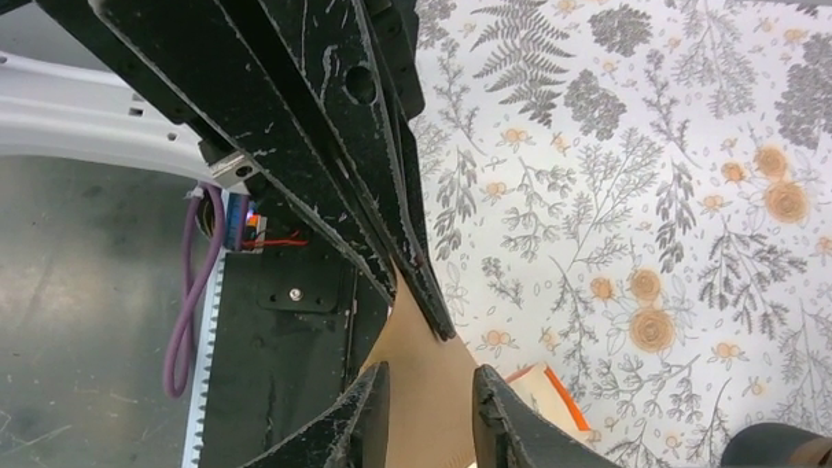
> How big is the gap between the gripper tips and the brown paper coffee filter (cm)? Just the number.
1.9
